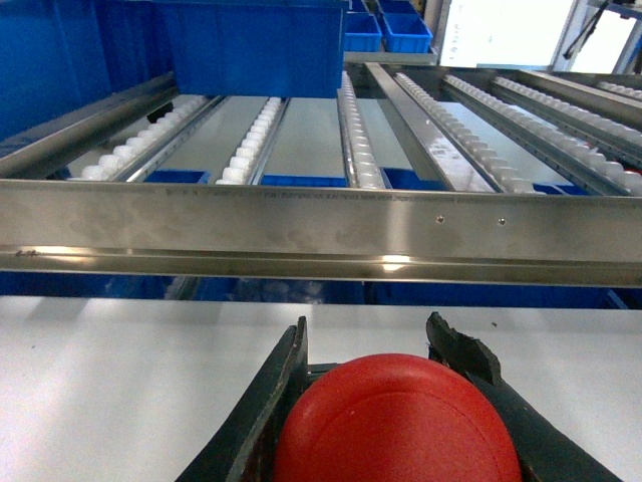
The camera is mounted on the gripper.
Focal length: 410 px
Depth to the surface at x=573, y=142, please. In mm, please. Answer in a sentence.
The surface at x=573, y=142 has a depth from the camera of 587 millimeters.

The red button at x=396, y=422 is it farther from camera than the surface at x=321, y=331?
no

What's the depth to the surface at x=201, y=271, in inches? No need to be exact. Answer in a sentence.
The surface at x=201, y=271 has a depth from the camera of 15 inches.

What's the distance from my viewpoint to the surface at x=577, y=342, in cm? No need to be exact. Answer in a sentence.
The estimated depth of the surface at x=577, y=342 from the camera is 45 centimeters.

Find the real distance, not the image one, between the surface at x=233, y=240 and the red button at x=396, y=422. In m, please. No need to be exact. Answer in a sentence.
The distance from the surface at x=233, y=240 to the red button at x=396, y=422 is 0.31 meters.

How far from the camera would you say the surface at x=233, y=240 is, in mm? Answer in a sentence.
The camera sees the surface at x=233, y=240 at a depth of 358 millimeters.

